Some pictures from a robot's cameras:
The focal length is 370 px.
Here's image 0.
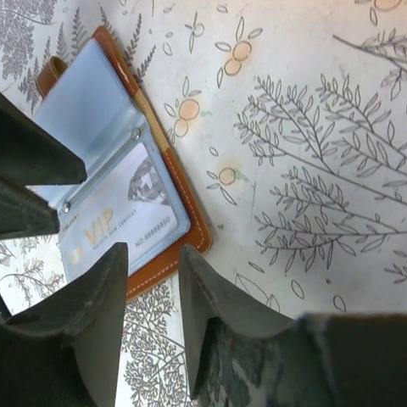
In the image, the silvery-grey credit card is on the left.
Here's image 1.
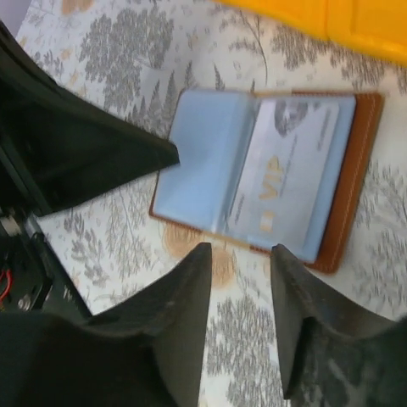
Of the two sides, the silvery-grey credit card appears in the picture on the right.
